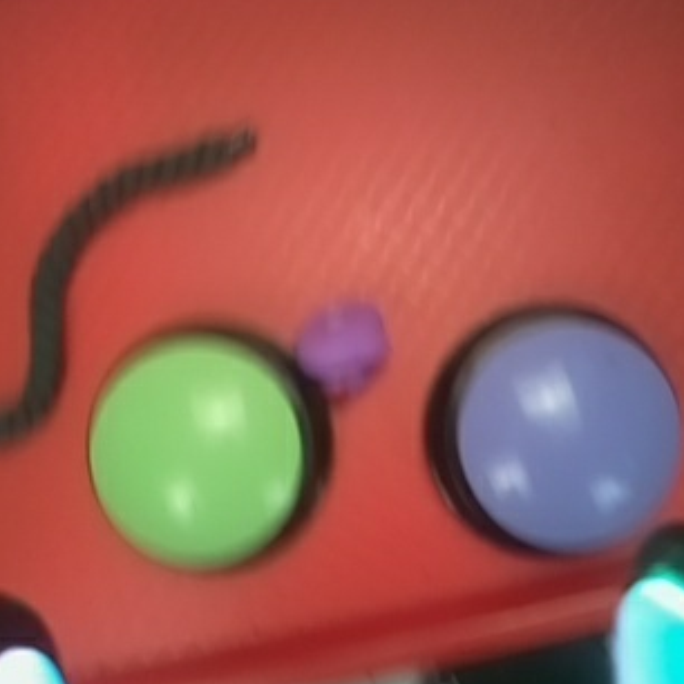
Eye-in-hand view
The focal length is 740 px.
If the green button seen at (193, 441) and the lavender-blue domed button seen at (562, 414) were swept rightward together in the camera's view, which of the green button seen at (193, 441) or the lavender-blue domed button seen at (562, 414) would be at the back, liable to be bumped from behind?
the green button
Is a right pan the correct fix for the green button seen at (193, 441) being off-centre?
no
A hand reaching in from which edge of the photo is more likely to knock the red tray seen at (586, 68), right or left?
right
